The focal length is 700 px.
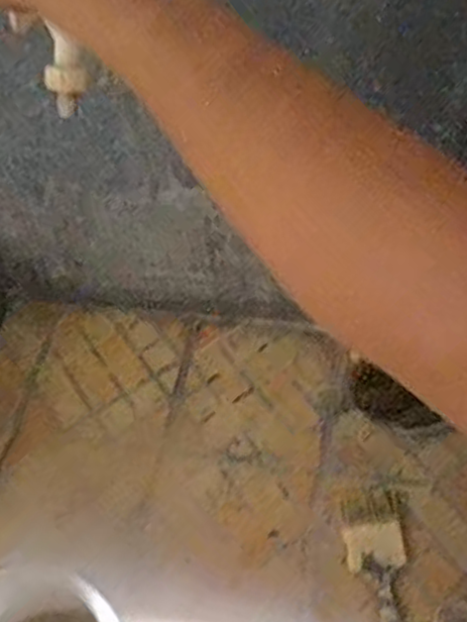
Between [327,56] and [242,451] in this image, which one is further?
[242,451]

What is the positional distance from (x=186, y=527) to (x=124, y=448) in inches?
5.25

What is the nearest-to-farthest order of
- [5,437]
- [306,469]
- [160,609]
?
[160,609]
[306,469]
[5,437]

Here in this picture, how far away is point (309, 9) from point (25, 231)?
46.8cm

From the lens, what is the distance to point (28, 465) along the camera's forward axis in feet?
2.85

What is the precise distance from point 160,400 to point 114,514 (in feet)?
0.51

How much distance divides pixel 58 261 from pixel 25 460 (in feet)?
0.84

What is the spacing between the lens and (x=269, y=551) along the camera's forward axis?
0.76 meters

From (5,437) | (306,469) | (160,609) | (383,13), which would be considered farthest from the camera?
(5,437)

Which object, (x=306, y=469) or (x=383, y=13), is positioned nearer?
(x=383, y=13)

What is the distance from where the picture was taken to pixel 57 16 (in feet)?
1.02

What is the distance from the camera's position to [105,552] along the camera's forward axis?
778 millimetres

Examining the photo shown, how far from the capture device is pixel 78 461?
0.86 m

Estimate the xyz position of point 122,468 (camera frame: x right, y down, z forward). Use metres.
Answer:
(-0.133, 0.190, 0.843)

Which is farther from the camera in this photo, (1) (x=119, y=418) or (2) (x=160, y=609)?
(1) (x=119, y=418)

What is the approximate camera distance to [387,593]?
0.72m

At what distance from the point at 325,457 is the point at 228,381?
0.17m

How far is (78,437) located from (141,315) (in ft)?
0.65

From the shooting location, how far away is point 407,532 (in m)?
0.75

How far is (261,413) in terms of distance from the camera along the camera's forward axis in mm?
867

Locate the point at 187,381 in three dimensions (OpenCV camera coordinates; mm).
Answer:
(-59, 92, 911)

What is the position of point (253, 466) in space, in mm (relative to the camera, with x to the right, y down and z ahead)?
(24, 184, 826)

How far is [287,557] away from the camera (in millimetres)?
755
